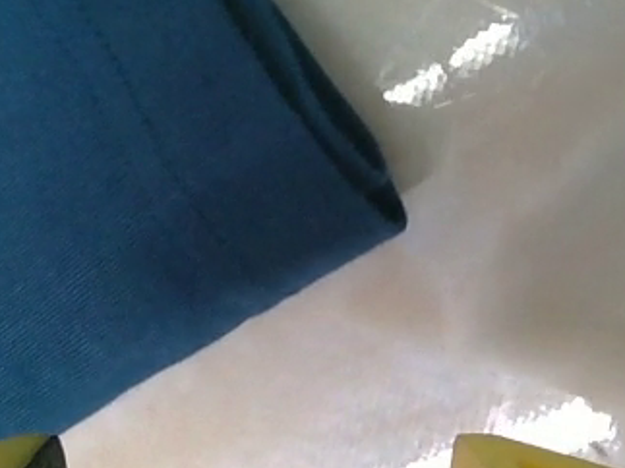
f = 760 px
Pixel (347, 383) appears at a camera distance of 12.1cm.
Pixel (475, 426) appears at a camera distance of 11.7cm.
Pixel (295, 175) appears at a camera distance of 10.9cm.
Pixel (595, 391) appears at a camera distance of 11.0cm.
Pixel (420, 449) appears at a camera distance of 12.1cm.
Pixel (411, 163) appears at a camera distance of 10.7cm.
